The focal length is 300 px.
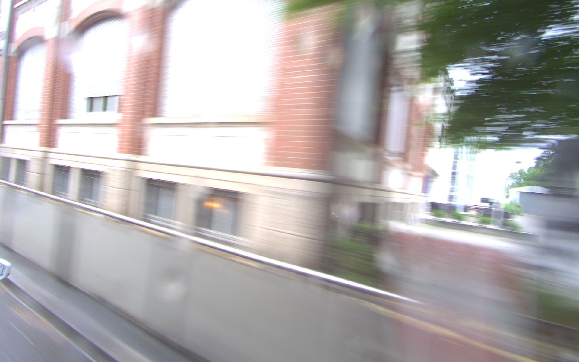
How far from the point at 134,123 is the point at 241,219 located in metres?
3.48

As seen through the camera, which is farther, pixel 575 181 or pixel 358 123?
pixel 358 123

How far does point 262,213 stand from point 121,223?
381 cm

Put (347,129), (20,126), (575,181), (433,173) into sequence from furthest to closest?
(433,173) → (20,126) → (347,129) → (575,181)

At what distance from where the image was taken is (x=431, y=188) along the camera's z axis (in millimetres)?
25277

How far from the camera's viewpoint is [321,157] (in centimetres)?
432

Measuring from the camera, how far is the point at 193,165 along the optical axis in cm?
556

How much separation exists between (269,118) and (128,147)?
12.3ft

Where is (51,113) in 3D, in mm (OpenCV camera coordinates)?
(-7138, -2161, 8860)

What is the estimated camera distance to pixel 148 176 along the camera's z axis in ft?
20.5

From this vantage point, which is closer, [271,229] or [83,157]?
[271,229]

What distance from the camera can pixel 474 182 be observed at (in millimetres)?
28004

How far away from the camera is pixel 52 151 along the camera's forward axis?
865cm

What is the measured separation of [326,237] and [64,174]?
319 inches

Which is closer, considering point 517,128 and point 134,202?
point 517,128

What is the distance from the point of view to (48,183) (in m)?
8.75

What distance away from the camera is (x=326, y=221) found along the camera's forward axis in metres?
4.38

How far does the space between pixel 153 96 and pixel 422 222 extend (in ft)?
39.6

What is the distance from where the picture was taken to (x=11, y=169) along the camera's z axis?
10.7 metres

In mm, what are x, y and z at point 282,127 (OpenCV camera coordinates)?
(-121, -907, 4522)

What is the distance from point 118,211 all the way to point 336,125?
505cm

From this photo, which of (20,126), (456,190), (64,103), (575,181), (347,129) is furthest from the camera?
(456,190)

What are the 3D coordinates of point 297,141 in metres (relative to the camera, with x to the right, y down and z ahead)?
(0.10, -0.68, 4.39)
